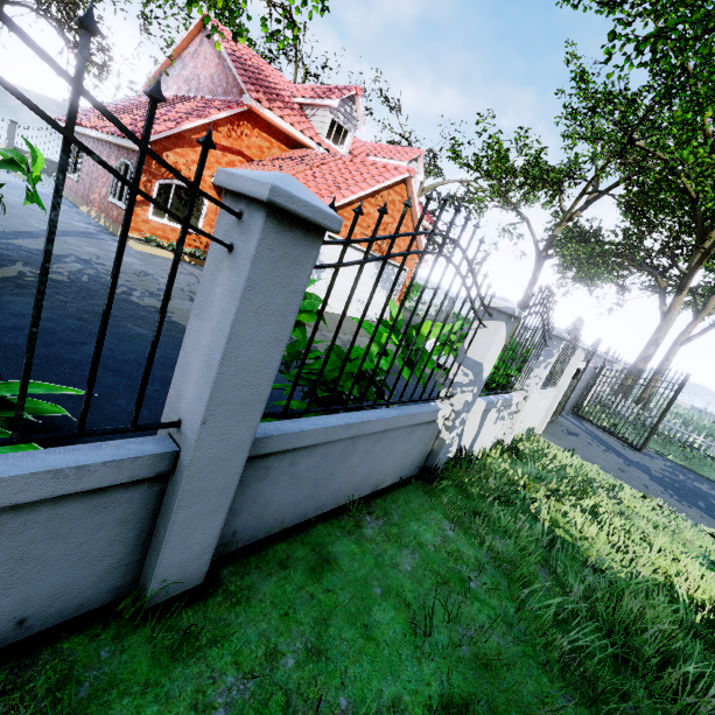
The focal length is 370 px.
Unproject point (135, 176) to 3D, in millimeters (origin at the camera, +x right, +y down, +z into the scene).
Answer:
(-760, -621, 1268)

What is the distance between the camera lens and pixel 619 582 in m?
4.05

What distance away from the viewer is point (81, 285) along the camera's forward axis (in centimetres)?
727

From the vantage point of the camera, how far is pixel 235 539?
8.29ft

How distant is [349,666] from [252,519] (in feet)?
3.38

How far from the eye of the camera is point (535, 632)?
9.37 feet

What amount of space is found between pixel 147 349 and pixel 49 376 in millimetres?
1632

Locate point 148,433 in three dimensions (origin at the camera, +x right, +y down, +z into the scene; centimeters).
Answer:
(-216, 78, 385)

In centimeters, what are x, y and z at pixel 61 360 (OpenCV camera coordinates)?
(-359, 4, 449)

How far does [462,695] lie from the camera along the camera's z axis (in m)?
2.23

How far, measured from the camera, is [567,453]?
863 cm

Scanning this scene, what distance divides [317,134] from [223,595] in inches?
738

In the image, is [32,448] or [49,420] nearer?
[32,448]

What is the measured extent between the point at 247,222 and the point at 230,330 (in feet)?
1.53

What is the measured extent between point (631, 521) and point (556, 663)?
385 cm

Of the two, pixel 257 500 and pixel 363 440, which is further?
pixel 363 440

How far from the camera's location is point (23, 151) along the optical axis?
21680 mm

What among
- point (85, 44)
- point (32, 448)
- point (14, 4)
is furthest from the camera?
point (14, 4)

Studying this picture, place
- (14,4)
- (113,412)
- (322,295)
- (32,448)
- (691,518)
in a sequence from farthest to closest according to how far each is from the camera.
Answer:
(14,4) → (322,295) → (691,518) → (113,412) → (32,448)

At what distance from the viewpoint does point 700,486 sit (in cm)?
1129

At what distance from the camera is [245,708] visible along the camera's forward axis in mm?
1772

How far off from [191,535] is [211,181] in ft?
50.4

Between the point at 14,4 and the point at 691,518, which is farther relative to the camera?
the point at 14,4
